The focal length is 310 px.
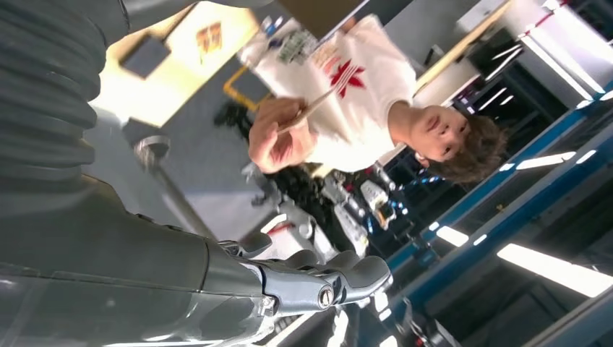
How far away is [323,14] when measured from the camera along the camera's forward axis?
1.030 ft

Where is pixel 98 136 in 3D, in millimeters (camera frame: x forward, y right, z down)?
(1455, -975, -196)

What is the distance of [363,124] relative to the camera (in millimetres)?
933

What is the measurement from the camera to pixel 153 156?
81.17 inches

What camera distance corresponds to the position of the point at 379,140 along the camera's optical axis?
0.940 meters

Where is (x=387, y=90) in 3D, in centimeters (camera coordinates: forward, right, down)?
(92.8, 24.6, -26.0)

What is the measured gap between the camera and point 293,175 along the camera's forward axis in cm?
221.8

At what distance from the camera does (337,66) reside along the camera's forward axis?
37.83 inches

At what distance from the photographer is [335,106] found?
37.17 inches

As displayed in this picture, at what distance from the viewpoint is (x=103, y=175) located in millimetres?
1354

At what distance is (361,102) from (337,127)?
10.4cm

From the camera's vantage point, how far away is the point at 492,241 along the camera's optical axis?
3.697 metres

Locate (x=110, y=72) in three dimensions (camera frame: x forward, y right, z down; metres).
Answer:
(0.480, -0.304, -0.164)
